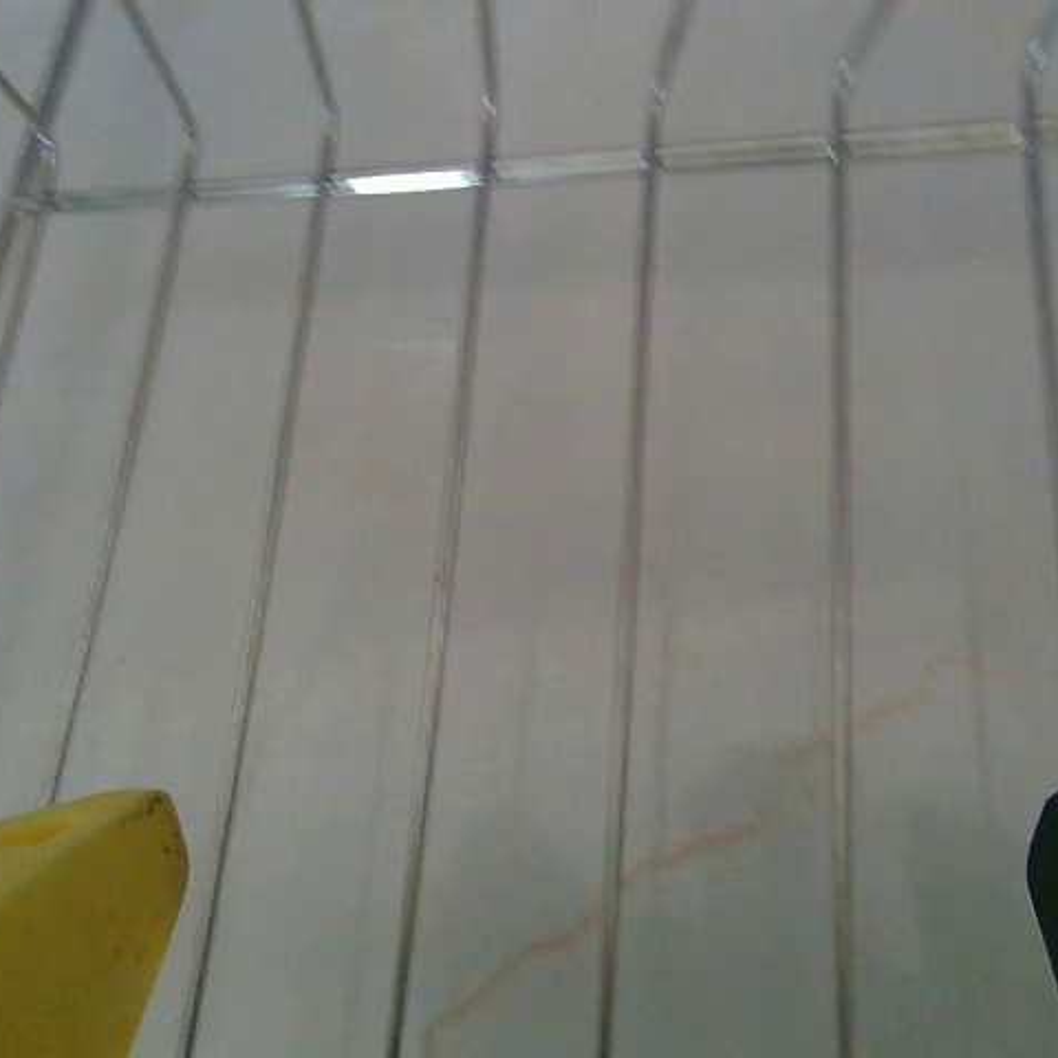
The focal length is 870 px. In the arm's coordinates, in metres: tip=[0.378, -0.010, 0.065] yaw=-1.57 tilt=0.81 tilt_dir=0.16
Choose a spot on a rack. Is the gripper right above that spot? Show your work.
Rack: at (558, 170)
Spot straight below the gripper: (658, 835)
Error right in the image ≈ -0.020 m
Error up in the image ≈ 0.134 m
Image right, in the arm's axes = (cos(yaw), sin(yaw)) = (cos(-1.57), sin(-1.57)) = (0.001, -1.000)
Image up, in the arm's axes = (-sin(yaw), cos(yaw)) = (1.000, 0.001)
Move = error right × image right + error up × image up = -0.020 × (0.001, -1.000) + 0.134 × (1.000, 0.001) = (0.134, 0.020) m
Goal = tip + move = (0.378, -0.010) + (0.134, 0.020) = (0.512, 0.010) m
Distance to move = √(0.134² + 0.020²) = 0.135 m
Lined up (within 0.02 m)? 0.135 ≥ 0.02, so no
